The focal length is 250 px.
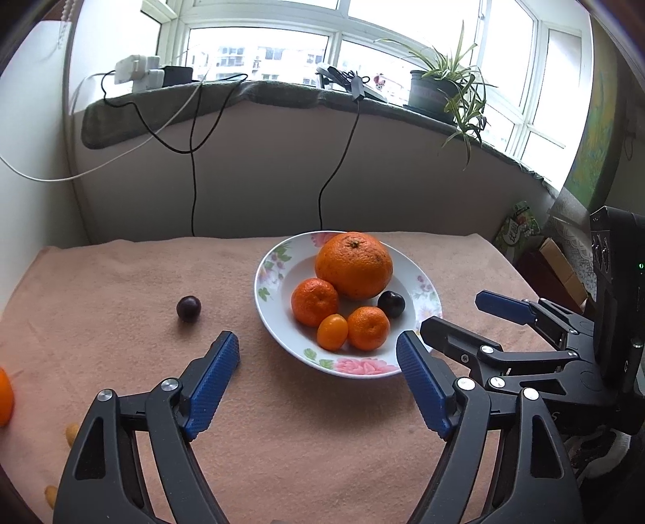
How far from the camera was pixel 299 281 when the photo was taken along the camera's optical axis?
0.25 m

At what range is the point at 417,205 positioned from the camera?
52.9 cm

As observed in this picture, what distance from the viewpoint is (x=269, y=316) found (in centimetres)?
18.9

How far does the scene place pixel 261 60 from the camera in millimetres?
795

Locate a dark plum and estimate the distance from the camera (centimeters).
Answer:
[390, 304], 22.7 centimeters

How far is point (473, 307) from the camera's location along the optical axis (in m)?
0.28

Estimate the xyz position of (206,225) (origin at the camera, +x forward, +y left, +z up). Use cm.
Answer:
(41.3, 20.2, 7.8)

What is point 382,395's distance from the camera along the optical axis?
177 millimetres

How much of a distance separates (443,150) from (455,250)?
9.66 inches

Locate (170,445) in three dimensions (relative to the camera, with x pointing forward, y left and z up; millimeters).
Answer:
(44, 39, -47)

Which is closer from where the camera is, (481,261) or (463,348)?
(463,348)

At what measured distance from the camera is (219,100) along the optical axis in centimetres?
28.9

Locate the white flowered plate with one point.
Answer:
(277, 318)

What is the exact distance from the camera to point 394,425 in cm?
15.6

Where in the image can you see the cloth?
(188,356)

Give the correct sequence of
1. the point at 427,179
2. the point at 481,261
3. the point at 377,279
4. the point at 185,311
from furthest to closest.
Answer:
the point at 427,179, the point at 481,261, the point at 377,279, the point at 185,311

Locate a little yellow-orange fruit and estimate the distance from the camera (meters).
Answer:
(332, 331), 0.185 meters

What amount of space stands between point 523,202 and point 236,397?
3.159 ft

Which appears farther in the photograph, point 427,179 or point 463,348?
point 427,179

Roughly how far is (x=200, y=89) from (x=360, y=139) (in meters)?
0.28

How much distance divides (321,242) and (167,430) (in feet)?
0.80
